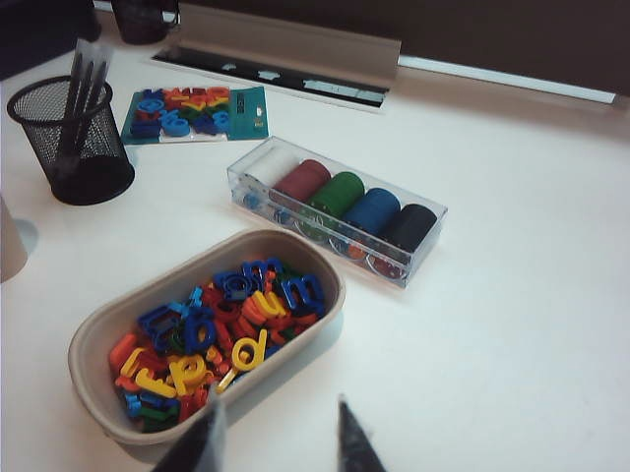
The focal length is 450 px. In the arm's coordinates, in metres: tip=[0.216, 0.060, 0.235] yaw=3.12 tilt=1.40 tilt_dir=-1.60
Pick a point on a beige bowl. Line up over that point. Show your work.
Beige bowl: pixel (96, 334)
Going straight down, the gripper lands: below the image
Error right in the image ≈ -0.142 m
Error up in the image ≈ 0.136 m
Image right, in the arm's axes = (cos(yaw), sin(yaw)) = (cos(3.12), sin(3.12)) = (-1.000, 0.022)
Image up, in the arm's axes = (-sin(yaw), cos(yaw)) = (-0.022, -1.000)
Move = error right × image right + error up × image up = -0.142 × (-1.000, 0.022) + 0.136 × (-0.022, -1.000) = (0.139, -0.139) m
Goal = tip + move = (0.216, 0.060) + (0.139, -0.139) = (0.355, -0.079) m
Length of the move = √(0.139² + (-0.139)²) = 0.197 m
Already lined up (within 0.02 m)? 0.197 ≥ 0.02, so no
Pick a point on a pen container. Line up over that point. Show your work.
Pen container: pixel (80, 151)
Going straight down, the gripper lands: below the image
Error right in the image ≈ -0.219 m
Error up in the image ≈ 0.316 m
Image right, in the arm's axes = (cos(yaw), sin(yaw)) = (cos(3.12), sin(3.12)) = (-1.000, 0.022)
Image up, in the arm's axes = (-sin(yaw), cos(yaw)) = (-0.022, -1.000)
Move = error right × image right + error up × image up = -0.219 × (-1.000, 0.022) + 0.316 × (-0.022, -1.000) = (0.212, -0.321) m
Goal = tip + move = (0.216, 0.060) + (0.212, -0.321) = (0.428, -0.261) m
Length of the move = √(0.212² + (-0.321)²) = 0.385 m
Already lined up (within 0.02 m)? 0.385 ≥ 0.02, so no
